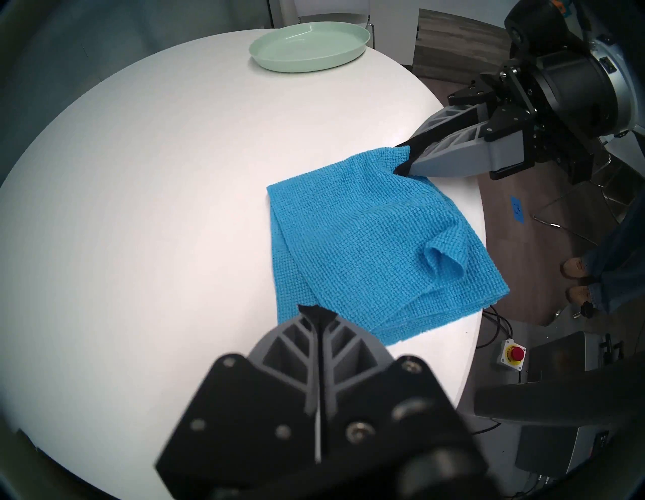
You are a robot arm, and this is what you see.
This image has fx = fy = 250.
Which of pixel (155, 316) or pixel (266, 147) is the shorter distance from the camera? pixel (155, 316)
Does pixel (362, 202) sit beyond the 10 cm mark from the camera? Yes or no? Yes.
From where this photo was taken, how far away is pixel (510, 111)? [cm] 13.5
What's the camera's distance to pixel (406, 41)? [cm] 146.6
